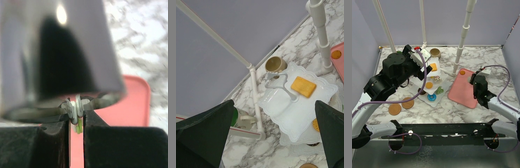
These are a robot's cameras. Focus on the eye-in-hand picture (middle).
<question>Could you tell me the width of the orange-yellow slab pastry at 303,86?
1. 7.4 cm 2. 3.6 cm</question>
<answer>2. 3.6 cm</answer>
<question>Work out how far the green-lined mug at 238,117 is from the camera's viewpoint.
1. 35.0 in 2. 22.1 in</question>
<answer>2. 22.1 in</answer>
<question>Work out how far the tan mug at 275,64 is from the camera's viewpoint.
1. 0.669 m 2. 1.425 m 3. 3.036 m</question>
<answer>1. 0.669 m</answer>
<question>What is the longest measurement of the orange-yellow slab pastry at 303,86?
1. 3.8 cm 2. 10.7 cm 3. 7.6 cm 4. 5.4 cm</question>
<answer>4. 5.4 cm</answer>
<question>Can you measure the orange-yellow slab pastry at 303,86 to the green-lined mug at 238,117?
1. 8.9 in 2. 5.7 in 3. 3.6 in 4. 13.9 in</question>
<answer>4. 13.9 in</answer>
